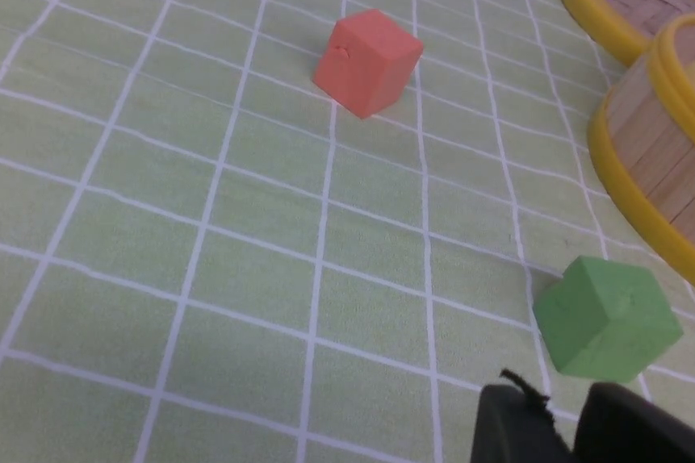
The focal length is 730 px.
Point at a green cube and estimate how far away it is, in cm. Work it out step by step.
Position in the image: (604, 329)
Endpoints: (552, 361), (654, 277)
Size in the image = √((654 - 552)² + (361 - 277)²) = 132 px
True size ≈ 5.2 cm
Depth = focal length × true size / size in the image = 730 × 5.2 / 132 = 28.8 cm
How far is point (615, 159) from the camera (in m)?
0.397
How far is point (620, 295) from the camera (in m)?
0.279
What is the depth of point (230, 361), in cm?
24.2
